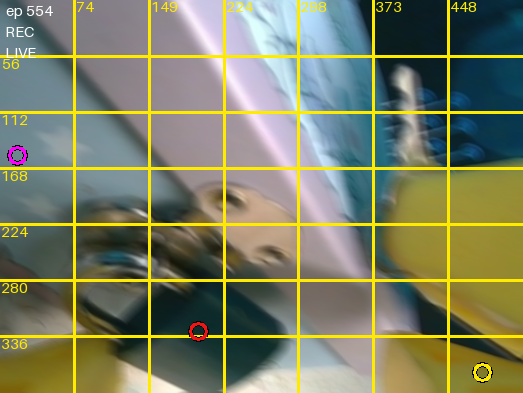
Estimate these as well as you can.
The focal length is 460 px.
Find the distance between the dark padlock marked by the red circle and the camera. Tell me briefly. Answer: 3.2 inches.
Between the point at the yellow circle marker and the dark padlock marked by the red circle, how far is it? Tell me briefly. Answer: It comes to 1.8 inches.
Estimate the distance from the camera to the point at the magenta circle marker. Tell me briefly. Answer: Somewhere near 2.6 inches.
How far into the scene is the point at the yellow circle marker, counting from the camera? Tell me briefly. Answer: 2.9 inches or so.
